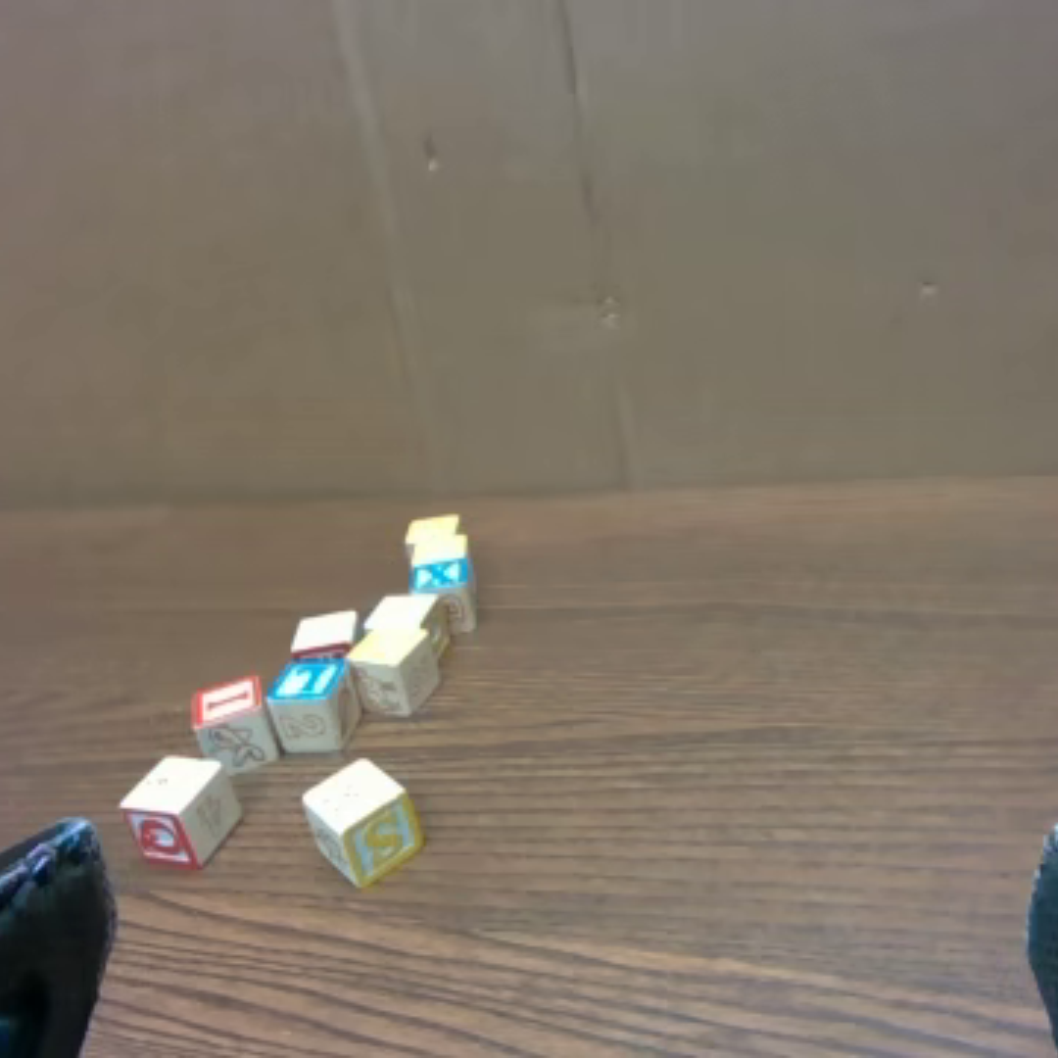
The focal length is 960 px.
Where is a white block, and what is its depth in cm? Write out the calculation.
Pixel: (236, 739)
Endpoints: (221, 687), (246, 772)
Size in pixels = √((246 − 221)² + (772 − 687)²) = 89 px
Real size ≈ 4.0 cm
Distance from the camera = focal length × real size / size in pixels = 960 × 4.0 / 89 = 43.1 cm
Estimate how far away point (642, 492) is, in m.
0.643
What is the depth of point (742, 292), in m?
0.573
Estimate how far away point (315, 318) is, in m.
0.668
